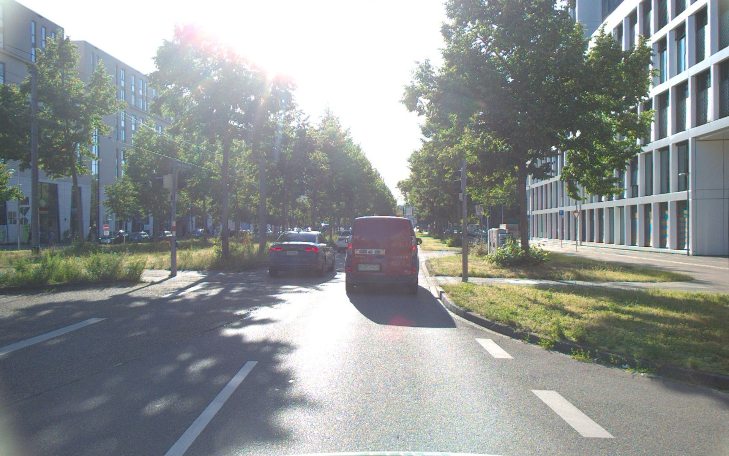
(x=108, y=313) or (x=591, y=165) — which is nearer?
(x=108, y=313)

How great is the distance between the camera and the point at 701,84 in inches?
1382

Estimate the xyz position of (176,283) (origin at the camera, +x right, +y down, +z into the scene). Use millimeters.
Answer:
(-5227, 1520, 16531)

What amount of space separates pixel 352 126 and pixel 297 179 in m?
22.0

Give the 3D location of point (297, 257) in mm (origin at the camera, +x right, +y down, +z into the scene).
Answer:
(-2124, 917, 17957)

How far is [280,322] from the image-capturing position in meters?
9.89

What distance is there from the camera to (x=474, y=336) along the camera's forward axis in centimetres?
897

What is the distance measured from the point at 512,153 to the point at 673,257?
54.8 feet

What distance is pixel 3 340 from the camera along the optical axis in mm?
8178

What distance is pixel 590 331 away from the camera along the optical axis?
8735 mm

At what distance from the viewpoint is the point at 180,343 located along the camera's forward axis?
7.93 metres

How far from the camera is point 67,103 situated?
1226 inches

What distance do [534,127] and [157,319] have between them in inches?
506

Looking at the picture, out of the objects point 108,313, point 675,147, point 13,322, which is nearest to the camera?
point 13,322

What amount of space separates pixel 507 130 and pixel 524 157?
3.62 ft

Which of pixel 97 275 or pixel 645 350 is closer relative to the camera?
pixel 645 350

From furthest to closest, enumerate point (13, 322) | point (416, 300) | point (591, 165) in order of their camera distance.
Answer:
point (591, 165)
point (416, 300)
point (13, 322)

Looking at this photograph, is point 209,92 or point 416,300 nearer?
point 416,300

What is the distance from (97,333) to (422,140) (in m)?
45.8

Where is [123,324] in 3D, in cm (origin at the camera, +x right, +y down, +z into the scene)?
(-380, 147, 945)

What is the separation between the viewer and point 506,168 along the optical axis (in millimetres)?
24604

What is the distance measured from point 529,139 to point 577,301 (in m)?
7.76

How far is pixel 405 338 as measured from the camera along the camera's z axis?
8.66m
